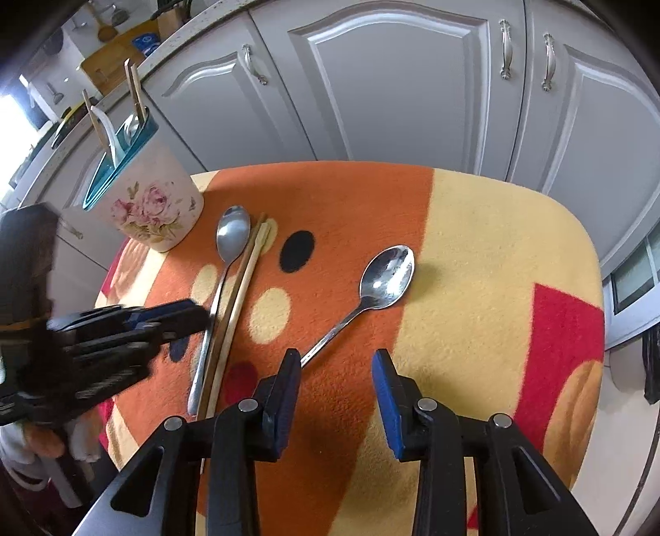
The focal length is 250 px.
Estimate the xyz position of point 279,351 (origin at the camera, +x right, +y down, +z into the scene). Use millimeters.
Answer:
(-35, 38, 161)

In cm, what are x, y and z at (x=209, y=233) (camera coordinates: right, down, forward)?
(-12.7, -6.1, 23.6)

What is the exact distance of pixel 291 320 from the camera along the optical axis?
16.8cm

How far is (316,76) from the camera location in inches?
13.63

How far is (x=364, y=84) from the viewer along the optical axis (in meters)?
0.34

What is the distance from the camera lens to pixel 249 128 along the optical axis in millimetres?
521

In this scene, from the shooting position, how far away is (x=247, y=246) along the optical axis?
0.674ft

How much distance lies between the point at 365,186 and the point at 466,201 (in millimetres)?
84

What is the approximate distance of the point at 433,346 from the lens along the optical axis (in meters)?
0.14

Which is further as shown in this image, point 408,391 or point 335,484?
point 335,484

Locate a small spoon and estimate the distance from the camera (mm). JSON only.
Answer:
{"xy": [387, 273], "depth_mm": 156}

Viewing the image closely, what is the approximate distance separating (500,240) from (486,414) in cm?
11.6

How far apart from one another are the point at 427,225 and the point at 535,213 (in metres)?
0.10

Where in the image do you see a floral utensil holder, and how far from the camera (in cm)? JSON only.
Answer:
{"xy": [152, 205], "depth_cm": 19.3}

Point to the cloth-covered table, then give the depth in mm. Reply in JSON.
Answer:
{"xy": [495, 248], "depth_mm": 147}

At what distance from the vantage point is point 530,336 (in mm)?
119

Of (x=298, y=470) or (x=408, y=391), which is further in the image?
(x=298, y=470)

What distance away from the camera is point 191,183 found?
23.9cm

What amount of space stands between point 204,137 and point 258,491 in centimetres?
82.2

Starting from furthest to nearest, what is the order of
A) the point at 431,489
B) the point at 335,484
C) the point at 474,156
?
the point at 474,156
the point at 335,484
the point at 431,489
